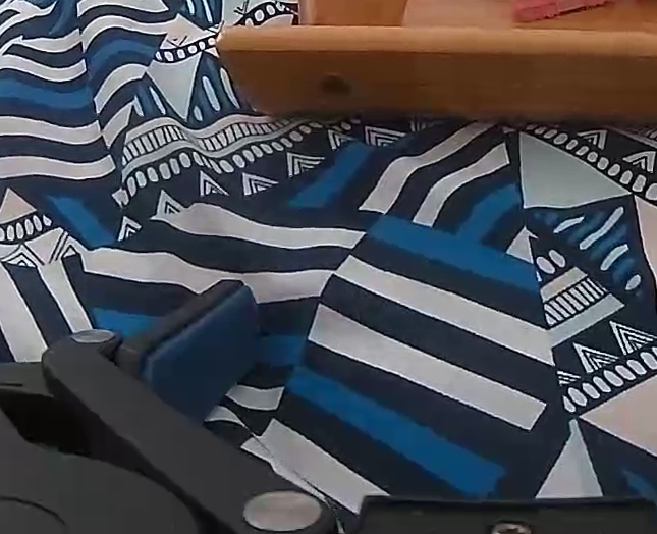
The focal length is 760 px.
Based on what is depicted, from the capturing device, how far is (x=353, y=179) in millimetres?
185

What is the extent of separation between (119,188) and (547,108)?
111 mm

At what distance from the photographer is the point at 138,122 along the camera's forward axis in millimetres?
203

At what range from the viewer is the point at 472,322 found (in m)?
0.150

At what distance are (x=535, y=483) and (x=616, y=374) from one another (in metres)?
0.028

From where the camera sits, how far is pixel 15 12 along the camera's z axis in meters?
0.251

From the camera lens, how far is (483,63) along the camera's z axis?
18.0 centimetres

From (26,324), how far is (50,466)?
92 millimetres

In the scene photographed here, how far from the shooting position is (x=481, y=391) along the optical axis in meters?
0.139

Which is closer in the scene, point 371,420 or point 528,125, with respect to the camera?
point 371,420

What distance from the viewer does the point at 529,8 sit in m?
0.212

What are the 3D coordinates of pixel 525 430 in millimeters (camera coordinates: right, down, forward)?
(34, 30, 132)

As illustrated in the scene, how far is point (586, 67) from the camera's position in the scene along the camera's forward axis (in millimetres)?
174

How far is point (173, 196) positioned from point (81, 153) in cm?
3.3

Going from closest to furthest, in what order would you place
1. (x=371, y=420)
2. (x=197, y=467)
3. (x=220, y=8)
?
1. (x=197, y=467)
2. (x=371, y=420)
3. (x=220, y=8)

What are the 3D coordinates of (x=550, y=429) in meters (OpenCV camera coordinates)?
(0.038, 0.030, 0.131)

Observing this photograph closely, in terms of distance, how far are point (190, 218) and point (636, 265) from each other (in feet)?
0.335

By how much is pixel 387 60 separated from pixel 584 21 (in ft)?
0.233

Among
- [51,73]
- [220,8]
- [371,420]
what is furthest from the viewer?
[220,8]

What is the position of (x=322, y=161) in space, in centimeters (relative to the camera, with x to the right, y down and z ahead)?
(-0.2, -2.6, 19.1)

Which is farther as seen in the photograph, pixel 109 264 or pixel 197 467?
pixel 109 264

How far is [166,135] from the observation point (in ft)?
0.653

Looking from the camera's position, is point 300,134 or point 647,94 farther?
point 300,134
